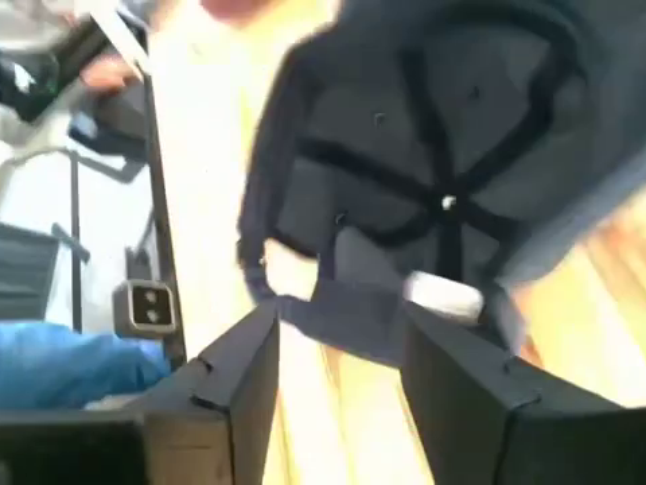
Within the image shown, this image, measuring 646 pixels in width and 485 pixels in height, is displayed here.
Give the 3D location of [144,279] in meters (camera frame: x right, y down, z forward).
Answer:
(-0.167, 0.034, 0.400)

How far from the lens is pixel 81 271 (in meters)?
2.034

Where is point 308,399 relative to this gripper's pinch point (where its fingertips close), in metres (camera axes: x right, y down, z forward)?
(-0.016, 0.094, 0.203)

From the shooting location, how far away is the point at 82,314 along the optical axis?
76.31 inches

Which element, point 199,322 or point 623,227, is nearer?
point 623,227

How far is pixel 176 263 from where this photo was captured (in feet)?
1.384

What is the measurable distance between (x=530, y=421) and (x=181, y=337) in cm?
37.5

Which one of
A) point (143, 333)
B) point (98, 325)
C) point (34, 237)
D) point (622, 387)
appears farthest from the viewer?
point (34, 237)

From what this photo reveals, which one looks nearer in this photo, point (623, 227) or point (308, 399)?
point (623, 227)

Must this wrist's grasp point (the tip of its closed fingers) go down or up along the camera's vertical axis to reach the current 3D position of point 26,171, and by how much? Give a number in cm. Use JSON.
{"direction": "up", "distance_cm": 47.1}

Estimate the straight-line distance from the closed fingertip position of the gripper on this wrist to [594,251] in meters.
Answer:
0.197

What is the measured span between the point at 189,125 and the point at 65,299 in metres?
1.966

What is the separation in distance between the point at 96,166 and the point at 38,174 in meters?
1.606

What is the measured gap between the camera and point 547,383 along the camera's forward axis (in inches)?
2.64

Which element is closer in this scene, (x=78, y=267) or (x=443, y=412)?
(x=443, y=412)

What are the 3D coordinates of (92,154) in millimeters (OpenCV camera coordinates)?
(-699, -267, 1285)

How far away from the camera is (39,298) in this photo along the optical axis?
204.3cm

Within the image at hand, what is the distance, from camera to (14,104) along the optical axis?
0.638 m

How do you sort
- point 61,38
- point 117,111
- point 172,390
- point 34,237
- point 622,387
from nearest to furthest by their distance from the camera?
1. point 172,390
2. point 622,387
3. point 61,38
4. point 117,111
5. point 34,237

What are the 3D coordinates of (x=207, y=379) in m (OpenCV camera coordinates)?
(-0.017, 0.021, 0.065)

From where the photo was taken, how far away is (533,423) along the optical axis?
0.056 metres

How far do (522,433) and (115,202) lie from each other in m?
2.185

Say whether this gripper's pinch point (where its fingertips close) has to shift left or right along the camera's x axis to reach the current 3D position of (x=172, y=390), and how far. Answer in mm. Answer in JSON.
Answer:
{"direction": "left", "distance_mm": 27}

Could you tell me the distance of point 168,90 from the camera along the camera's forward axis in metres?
0.503

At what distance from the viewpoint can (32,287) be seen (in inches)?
79.84

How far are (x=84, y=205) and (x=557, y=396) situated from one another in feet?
8.047

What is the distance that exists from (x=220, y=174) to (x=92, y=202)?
78.53 inches
